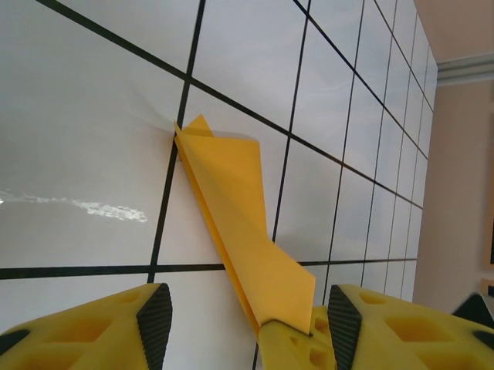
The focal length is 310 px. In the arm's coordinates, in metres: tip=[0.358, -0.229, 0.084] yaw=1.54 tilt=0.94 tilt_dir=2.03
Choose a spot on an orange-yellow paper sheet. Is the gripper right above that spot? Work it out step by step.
Orange-yellow paper sheet: pixel (273, 287)
Going straight down, the gripper lands at: (126, 253)
Error right in the image ≈ 0.060 m
Error up in the image ≈ -0.024 m
Image right, in the arm's axes = (cos(yaw), sin(yaw)) = (cos(1.54), sin(1.54)) = (0.031, 1.000)
Image up, in the arm's axes = (-sin(yaw), cos(yaw)) = (-1.000, 0.031)
Move = error right · image right + error up · image up = 0.060 · (0.031, 1.000) + (-0.024) · (-1.000, 0.031) = (0.026, 0.059) m
New position = tip + move = (0.358, -0.229) + (0.026, 0.059) = (0.384, -0.170) m
Distance to move = √(0.026² + 0.059²) = 0.064 m
Lined up (within 0.02 m)? 0.064 ≥ 0.02, so no
